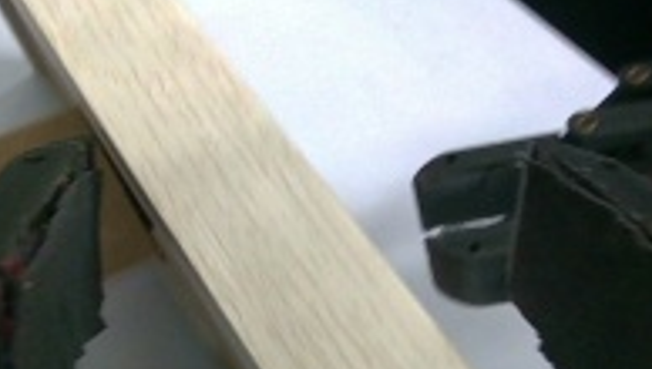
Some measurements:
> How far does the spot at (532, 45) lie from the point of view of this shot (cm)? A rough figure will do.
Around 50cm.
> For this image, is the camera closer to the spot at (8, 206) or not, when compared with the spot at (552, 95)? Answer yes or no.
Yes.
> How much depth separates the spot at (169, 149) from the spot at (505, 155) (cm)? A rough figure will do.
I'd say 9cm.
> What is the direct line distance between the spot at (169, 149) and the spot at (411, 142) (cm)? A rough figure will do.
Roughly 29cm.
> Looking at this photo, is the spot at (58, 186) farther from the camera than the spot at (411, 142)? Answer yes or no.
No.
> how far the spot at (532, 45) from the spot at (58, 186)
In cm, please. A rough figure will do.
I'd say 45cm.
